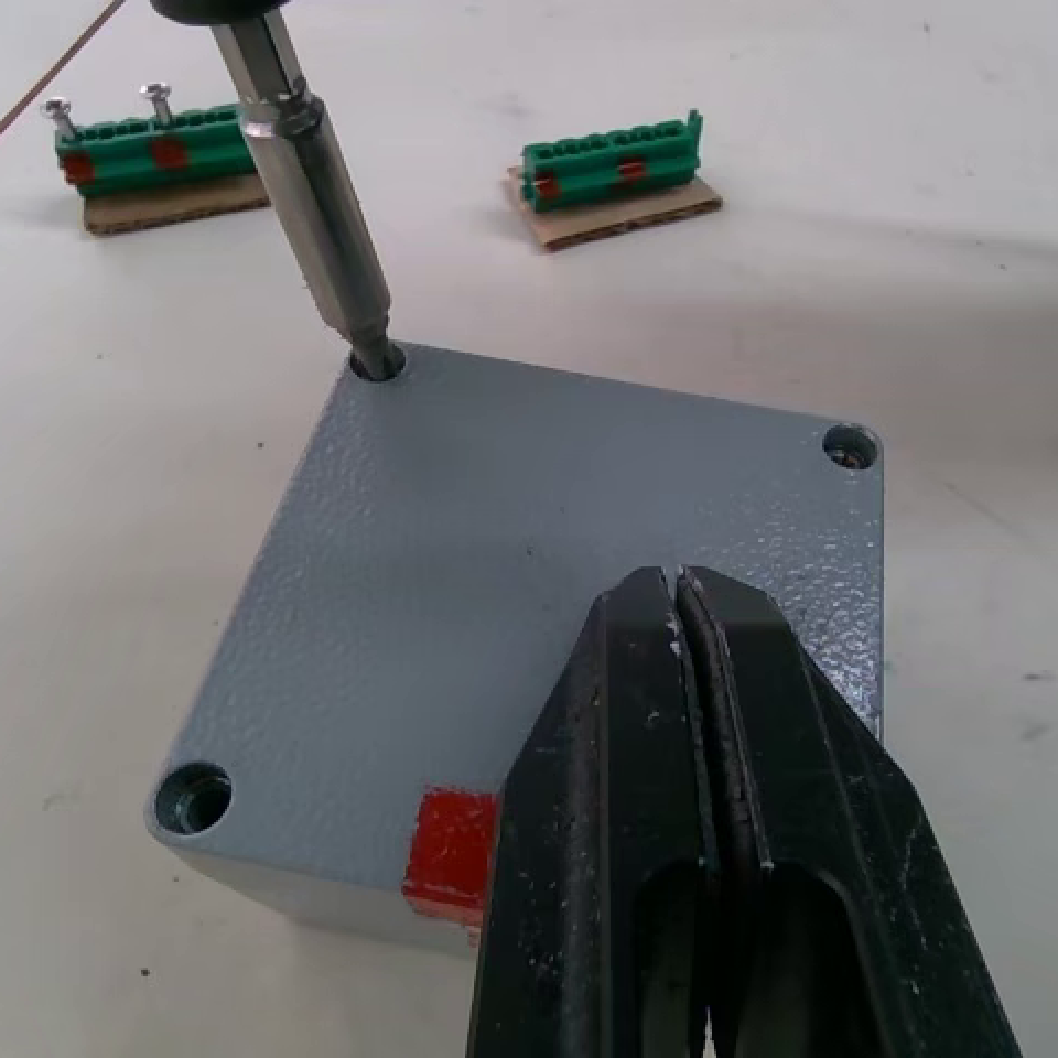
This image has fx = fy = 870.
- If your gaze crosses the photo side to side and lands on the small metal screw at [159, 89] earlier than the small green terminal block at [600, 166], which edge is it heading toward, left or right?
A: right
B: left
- A
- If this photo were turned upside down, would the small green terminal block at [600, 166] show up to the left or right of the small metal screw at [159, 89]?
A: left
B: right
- A
